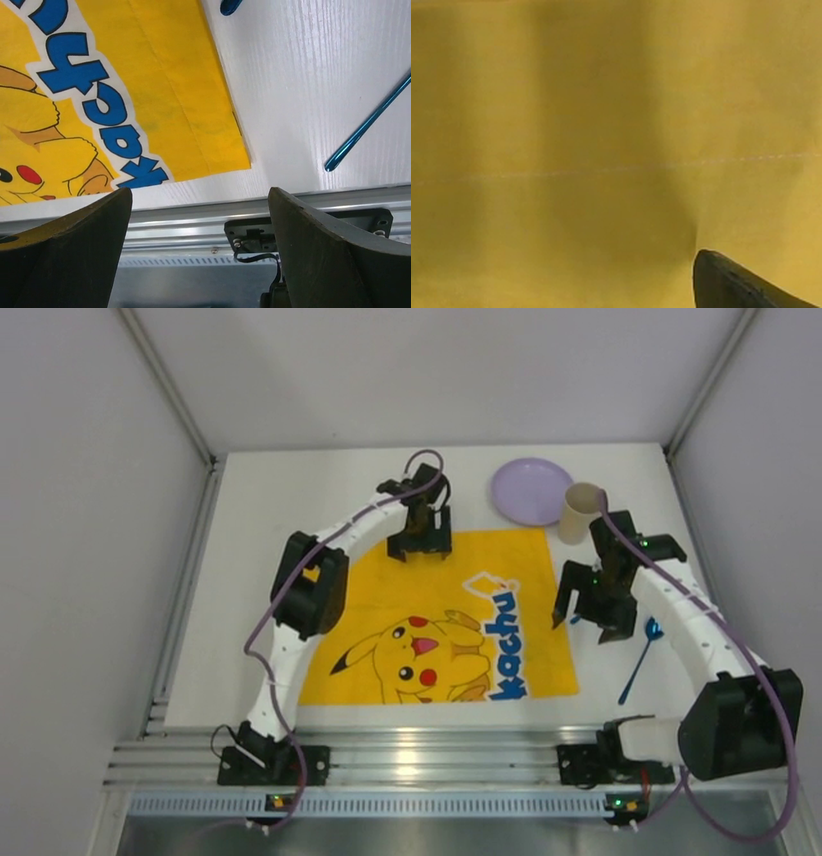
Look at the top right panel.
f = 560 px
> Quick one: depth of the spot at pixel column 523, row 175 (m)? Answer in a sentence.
The photo places the spot at pixel column 523, row 175 at a depth of 0.132 m.
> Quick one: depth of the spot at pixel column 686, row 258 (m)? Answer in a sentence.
The photo places the spot at pixel column 686, row 258 at a depth of 0.153 m.
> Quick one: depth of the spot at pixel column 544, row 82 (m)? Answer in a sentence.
The photo places the spot at pixel column 544, row 82 at a depth of 0.123 m.
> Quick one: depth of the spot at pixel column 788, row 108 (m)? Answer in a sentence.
The photo places the spot at pixel column 788, row 108 at a depth of 0.139 m.
